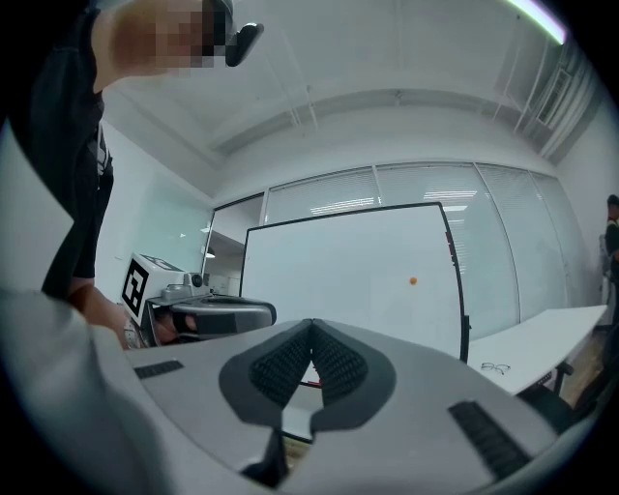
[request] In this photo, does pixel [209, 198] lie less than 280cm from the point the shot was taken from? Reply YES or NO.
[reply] YES
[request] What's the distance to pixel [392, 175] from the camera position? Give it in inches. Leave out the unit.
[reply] 46.3
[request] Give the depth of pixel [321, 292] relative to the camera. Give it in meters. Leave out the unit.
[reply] 0.698
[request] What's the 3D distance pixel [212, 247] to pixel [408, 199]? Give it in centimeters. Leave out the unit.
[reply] 323.9
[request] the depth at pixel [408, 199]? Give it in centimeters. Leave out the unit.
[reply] 107.6
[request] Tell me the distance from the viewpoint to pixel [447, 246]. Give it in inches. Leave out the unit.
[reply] 21.8
